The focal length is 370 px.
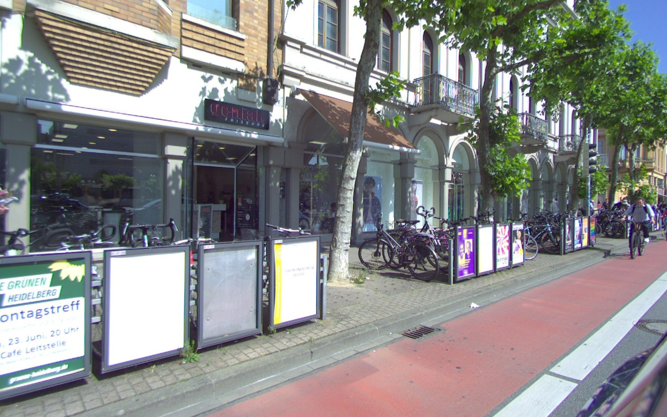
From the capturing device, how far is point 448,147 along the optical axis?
14.6m

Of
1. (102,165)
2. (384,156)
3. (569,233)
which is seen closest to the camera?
(569,233)

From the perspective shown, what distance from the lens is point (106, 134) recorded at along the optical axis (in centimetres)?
1023

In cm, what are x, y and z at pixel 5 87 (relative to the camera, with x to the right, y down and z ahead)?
(-525, -186, 564)

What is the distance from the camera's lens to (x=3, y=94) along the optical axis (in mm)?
5459

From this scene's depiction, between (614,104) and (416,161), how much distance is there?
432 inches

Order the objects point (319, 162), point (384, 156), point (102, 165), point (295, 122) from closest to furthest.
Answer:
point (295, 122) → point (319, 162) → point (384, 156) → point (102, 165)

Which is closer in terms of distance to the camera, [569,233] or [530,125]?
[569,233]

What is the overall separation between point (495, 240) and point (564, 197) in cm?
2129

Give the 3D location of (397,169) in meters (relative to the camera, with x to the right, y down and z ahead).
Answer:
(2.29, -1.34, 13.09)

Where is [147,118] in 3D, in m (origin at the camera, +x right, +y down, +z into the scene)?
(-3.51, -1.62, 6.75)

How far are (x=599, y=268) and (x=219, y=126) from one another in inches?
369

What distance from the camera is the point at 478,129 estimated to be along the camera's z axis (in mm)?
10441

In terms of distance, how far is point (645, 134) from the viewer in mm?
22331

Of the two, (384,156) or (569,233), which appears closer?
(569,233)

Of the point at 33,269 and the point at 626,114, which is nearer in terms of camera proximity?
the point at 33,269

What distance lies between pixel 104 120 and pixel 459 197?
14.9m

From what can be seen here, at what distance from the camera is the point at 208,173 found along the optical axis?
767 inches

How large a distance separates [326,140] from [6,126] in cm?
744

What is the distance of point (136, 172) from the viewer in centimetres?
846

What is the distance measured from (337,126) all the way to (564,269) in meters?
6.08

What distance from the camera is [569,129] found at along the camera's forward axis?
2441 centimetres

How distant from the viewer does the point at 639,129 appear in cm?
1934
